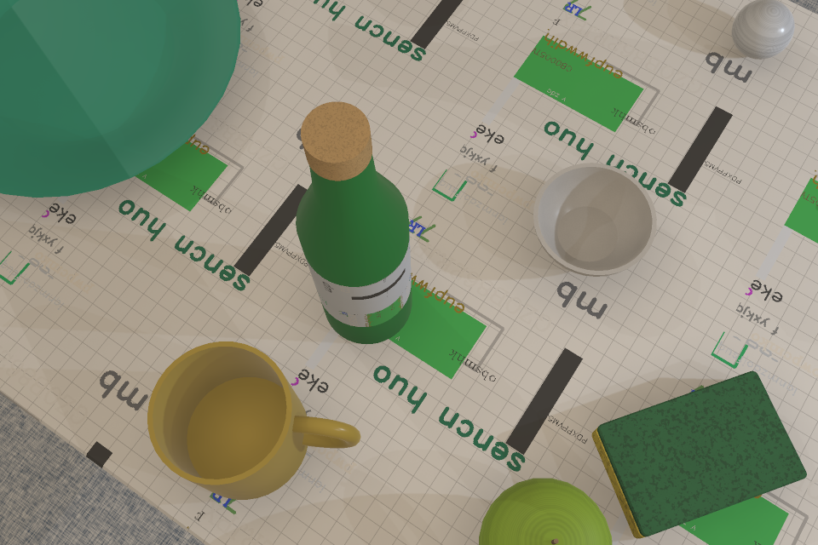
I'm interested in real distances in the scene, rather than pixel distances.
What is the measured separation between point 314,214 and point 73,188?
253mm

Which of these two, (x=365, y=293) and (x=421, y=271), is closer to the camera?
(x=365, y=293)

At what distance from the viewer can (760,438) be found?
0.530 metres

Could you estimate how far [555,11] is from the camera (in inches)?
26.41

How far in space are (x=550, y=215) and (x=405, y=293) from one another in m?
0.132

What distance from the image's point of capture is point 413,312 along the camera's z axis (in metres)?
0.588

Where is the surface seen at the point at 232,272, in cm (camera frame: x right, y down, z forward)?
(-12.2, 0.0, 60.1)

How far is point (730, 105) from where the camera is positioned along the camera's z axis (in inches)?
25.19

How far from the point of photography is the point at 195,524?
54.2cm

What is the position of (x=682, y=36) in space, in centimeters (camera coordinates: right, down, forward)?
(20.8, -17.9, 66.1)

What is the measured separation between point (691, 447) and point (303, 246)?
26.6 cm

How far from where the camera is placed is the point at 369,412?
56.5 centimetres

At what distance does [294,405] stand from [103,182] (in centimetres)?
22.5

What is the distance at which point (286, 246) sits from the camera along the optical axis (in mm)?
607

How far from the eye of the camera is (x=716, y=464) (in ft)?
1.722

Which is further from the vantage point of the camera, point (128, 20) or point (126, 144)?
point (128, 20)

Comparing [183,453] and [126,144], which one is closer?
[183,453]
